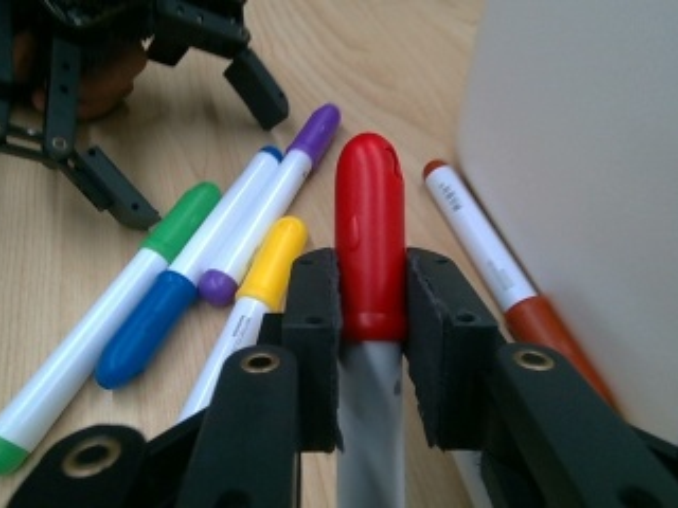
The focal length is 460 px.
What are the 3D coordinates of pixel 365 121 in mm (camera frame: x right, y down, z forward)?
(16, -78, 272)

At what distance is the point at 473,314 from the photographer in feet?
0.25

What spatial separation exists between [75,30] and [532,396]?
0.706ft

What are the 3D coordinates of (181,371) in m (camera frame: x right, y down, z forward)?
(-0.058, 0.043, 0.169)

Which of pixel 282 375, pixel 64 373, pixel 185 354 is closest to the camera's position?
pixel 282 375

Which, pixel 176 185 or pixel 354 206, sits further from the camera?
pixel 176 185

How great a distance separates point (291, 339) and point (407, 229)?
0.15m

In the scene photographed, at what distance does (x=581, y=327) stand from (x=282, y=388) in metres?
0.14

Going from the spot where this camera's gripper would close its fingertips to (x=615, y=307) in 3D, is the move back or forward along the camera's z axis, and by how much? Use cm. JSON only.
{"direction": "forward", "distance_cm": 3.5}

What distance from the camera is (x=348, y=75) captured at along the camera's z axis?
30.3 cm

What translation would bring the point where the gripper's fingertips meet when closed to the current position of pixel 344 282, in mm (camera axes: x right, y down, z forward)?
(-6, 0, -11)

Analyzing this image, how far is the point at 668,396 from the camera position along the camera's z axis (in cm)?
13.4

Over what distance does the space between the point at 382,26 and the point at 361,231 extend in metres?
0.30

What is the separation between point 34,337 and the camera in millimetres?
175

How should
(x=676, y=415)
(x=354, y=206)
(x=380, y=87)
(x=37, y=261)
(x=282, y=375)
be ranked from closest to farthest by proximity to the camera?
(x=282, y=375) → (x=354, y=206) → (x=676, y=415) → (x=37, y=261) → (x=380, y=87)

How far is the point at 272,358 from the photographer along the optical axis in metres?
0.07

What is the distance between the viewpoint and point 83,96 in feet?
0.76

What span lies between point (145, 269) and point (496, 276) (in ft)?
0.46

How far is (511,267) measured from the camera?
0.19 metres

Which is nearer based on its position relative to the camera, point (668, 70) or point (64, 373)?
point (668, 70)

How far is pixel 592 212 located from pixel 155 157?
0.21 m

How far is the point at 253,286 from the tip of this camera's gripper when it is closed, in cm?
7.5

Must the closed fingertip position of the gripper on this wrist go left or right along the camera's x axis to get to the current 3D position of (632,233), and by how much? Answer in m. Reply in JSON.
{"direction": "right", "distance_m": 0.078}

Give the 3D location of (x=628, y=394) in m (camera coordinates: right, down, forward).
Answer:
(0.093, 0.045, 0.149)

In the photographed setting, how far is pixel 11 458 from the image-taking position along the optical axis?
139 mm

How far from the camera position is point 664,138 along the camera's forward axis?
0.381 feet

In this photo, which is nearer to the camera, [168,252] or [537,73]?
[537,73]
